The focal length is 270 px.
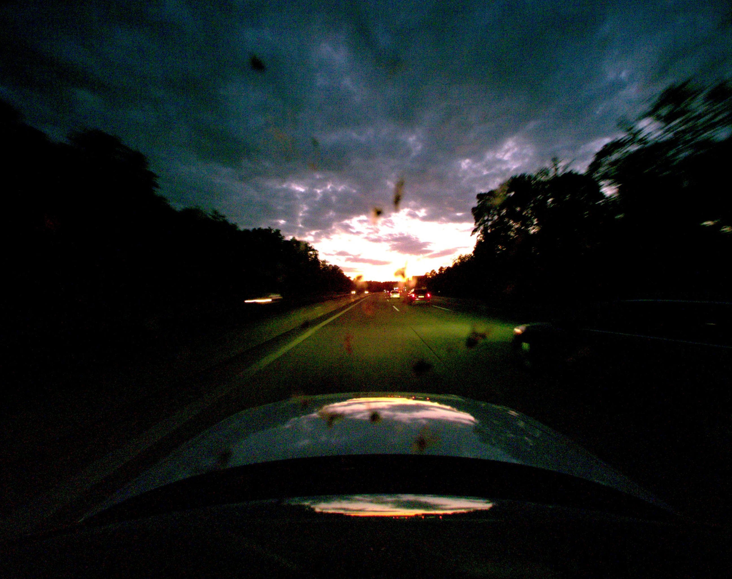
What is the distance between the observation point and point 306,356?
254 inches

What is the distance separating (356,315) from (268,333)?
338 inches

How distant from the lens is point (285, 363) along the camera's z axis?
5.83 metres

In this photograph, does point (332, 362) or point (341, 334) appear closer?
point (332, 362)

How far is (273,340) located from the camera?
861cm

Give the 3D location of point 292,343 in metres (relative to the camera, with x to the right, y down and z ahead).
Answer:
(-2.33, 1.63, 8.11)

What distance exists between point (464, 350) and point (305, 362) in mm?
3856

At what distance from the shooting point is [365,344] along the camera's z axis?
7859 mm

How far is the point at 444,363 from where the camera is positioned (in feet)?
19.0

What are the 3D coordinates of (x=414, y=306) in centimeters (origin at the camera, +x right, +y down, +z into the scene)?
(397, 166, 2475)

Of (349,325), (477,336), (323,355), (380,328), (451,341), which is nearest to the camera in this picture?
(323,355)

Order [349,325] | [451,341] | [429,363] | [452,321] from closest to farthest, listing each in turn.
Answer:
[429,363] → [451,341] → [349,325] → [452,321]

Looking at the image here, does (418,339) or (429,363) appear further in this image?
(418,339)

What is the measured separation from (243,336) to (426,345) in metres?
4.99

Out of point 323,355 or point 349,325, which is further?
point 349,325

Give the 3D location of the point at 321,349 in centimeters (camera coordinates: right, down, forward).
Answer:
(-132, 163, 731)

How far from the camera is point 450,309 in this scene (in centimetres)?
2093

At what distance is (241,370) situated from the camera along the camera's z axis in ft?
17.7

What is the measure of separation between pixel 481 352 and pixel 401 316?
9495 mm

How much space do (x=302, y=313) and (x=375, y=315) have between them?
18.1 ft

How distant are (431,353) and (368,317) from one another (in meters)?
9.49

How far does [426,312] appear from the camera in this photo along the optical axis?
1921 centimetres

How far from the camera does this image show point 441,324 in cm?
1208
